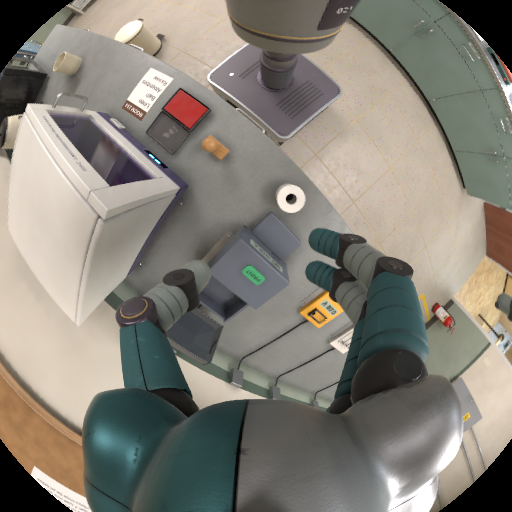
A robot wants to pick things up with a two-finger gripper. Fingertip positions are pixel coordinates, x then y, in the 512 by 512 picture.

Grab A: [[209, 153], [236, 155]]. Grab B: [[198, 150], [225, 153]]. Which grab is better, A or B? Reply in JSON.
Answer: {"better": "B", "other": "finger_hits_object"}

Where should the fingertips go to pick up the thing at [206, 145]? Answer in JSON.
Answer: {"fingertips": [[206, 156], [218, 135]]}

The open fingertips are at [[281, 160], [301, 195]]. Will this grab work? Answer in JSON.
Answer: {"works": false, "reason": "finger_hits_object"}

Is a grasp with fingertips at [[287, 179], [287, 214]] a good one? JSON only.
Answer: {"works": true}

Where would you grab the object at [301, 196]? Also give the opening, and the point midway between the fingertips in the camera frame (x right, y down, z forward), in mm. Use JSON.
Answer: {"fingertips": [[277, 209], [301, 184]], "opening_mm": 81, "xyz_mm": [74, -132, 407]}

